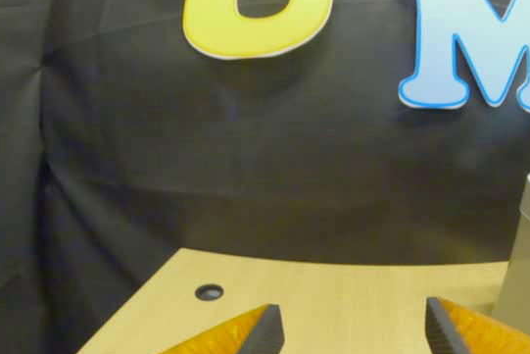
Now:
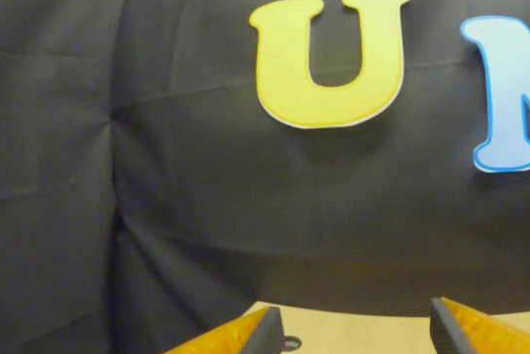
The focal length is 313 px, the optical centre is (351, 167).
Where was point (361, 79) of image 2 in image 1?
[287, 12]
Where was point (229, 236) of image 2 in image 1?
[150, 178]
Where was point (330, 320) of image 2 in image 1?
[253, 266]
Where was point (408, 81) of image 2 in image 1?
[337, 17]
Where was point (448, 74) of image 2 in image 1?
[380, 11]
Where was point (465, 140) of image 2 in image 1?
[393, 76]
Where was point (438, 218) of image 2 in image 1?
[360, 154]
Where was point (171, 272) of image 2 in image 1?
[97, 222]
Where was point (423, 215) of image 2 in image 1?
[345, 151]
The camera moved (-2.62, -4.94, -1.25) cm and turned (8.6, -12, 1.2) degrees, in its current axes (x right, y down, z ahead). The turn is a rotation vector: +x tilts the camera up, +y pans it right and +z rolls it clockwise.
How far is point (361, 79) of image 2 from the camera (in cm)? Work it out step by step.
Match in image 1: (287, 12)
Lens distortion: too large to triangulate
Depth ≈ 55.5 cm
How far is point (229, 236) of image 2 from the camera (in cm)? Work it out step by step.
Match in image 1: (150, 178)
Lens distortion: too large to triangulate
Depth ≈ 63.0 cm
